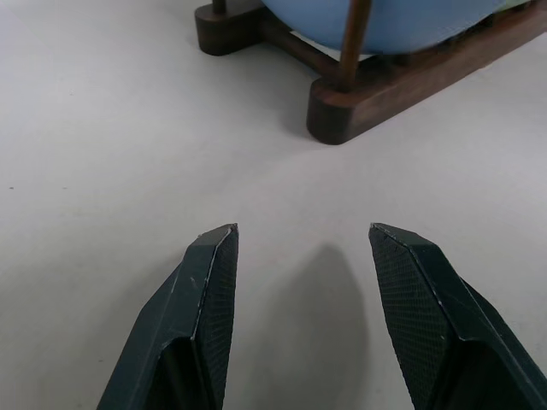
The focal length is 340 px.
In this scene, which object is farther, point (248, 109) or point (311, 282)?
point (248, 109)

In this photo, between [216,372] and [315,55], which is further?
[315,55]

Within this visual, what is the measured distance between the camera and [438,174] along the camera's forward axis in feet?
0.458

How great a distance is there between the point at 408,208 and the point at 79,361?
11.8cm

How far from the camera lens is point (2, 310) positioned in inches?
3.89

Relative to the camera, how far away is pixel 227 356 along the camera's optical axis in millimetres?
88

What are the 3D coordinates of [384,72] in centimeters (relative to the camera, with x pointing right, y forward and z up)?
(4.8, 14.4, 5.8)

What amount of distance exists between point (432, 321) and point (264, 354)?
0.047 m

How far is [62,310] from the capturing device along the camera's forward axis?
0.100 m

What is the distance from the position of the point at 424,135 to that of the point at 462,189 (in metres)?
0.033

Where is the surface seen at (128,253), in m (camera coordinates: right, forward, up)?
(-0.048, 0.111, -0.016)

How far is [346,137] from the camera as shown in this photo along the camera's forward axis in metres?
0.143

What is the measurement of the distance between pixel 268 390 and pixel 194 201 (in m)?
0.068

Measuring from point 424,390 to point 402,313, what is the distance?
0.017 meters

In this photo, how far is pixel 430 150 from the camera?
0.148 metres

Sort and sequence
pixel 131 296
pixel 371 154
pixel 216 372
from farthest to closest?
pixel 371 154 > pixel 131 296 > pixel 216 372

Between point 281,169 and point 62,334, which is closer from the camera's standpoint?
point 62,334

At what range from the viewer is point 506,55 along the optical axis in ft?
0.658

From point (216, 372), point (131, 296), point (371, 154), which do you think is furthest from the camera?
point (371, 154)

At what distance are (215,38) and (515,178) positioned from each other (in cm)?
15.7

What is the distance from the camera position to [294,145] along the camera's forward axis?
0.477 ft

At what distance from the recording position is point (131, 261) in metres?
0.109

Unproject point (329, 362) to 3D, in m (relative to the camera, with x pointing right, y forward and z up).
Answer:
(0.015, 0.093, -0.043)
